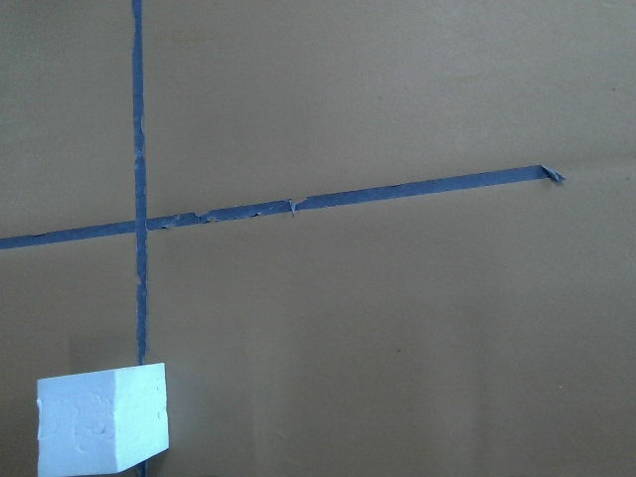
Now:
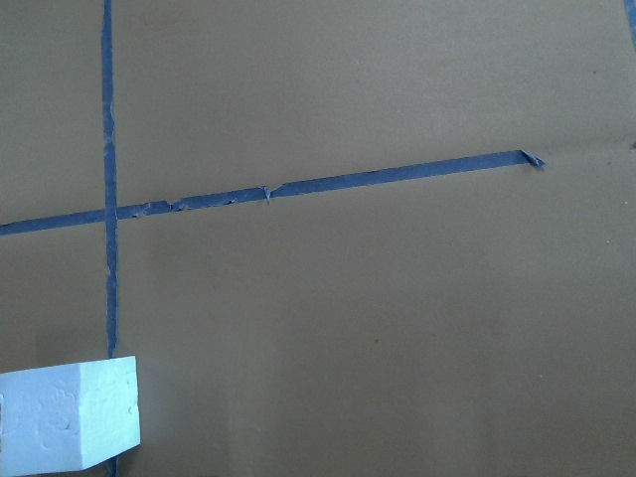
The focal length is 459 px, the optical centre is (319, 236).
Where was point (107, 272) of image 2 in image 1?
[138, 281]
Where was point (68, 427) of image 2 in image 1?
[103, 432]
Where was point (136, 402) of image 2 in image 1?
[165, 408]
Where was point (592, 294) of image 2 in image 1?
[612, 308]
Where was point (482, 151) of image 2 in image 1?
[503, 166]
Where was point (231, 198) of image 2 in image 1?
[257, 210]
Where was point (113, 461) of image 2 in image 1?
[143, 464]
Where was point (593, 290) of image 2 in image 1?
[613, 304]
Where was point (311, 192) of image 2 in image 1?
[335, 205]
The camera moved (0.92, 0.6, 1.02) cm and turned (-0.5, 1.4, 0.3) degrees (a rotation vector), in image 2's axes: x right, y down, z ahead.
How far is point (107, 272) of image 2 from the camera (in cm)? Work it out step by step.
Match in image 1: (138, 281)
Lens distortion: small
Corrected for the turn = (138, 281) rotated by (0.5, -1.4, -0.3) degrees = (125, 278)
Shift in x = 125 - 107 = 18 px
Pixels from centre = 125 - 319 = -194 px
Depth = (focal length · move right - pixels from centre · move ahead) / shift = (459 · 0.92 - (-194) · 1.02) / 18 = (422.28 - (-197.88)) / 18 = 620.16 / 18 = 34.5 cm
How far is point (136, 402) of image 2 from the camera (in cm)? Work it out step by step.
Match in image 1: (165, 408)
Lens distortion: small
Corrected for the turn = (165, 408) rotated by (0.5, -1.4, -0.3) degrees = (154, 406)
Shift in x = 154 - 136 = 18 px
Pixels from centre = 154 - 319 = -165 px
Depth = (focal length · move right - pixels from centre · move ahead) / shift = (459 · 0.92 - (-165) · 1.02) / 18 = (422.28 - (-168.3)) / 18 = 590.58 / 18 = 32.8 cm
